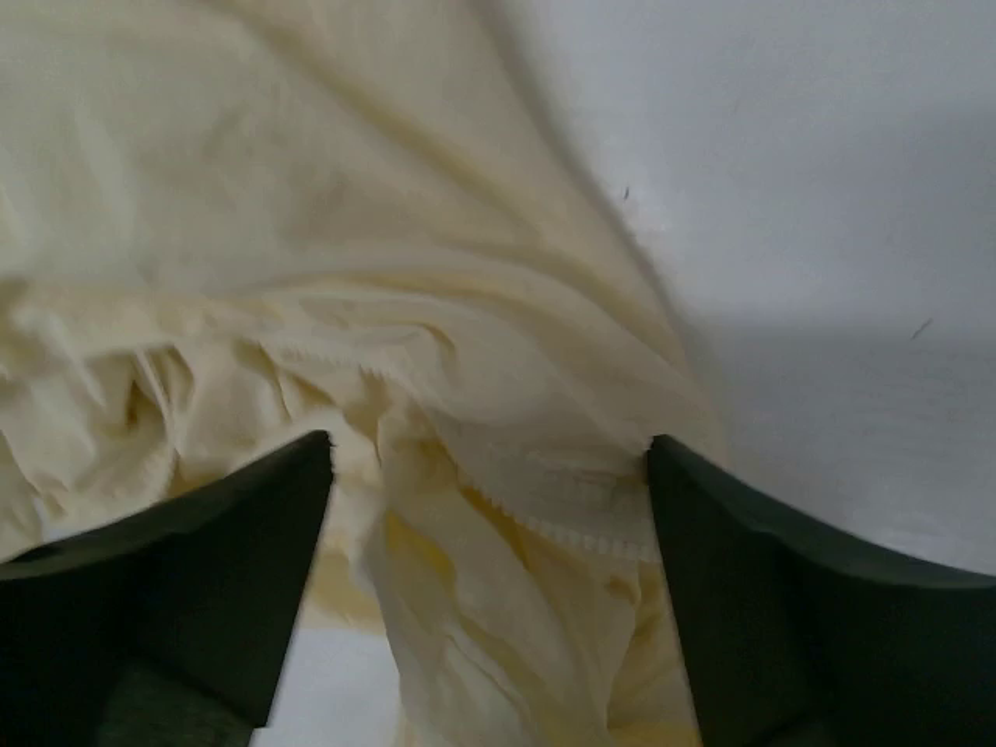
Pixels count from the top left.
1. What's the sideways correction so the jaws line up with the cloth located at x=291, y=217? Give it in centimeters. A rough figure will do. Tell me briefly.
Best guess: 5 cm left.
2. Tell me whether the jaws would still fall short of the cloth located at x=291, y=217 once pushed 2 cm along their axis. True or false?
true
